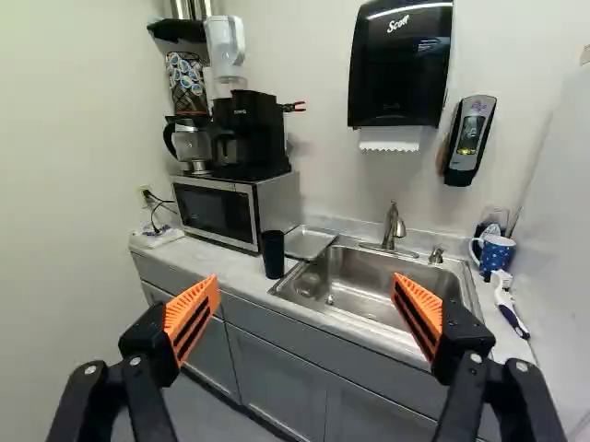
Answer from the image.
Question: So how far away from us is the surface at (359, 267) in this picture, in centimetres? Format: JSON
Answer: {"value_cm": 97.0}

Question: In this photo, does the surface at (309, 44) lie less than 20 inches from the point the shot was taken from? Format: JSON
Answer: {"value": false}

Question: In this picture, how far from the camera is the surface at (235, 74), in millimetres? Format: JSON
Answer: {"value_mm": 782}

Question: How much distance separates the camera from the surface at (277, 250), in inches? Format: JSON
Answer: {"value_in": 28.4}

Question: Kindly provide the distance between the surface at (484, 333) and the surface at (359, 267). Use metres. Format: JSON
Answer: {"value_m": 0.876}

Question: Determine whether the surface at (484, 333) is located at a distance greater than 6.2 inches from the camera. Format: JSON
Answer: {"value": false}

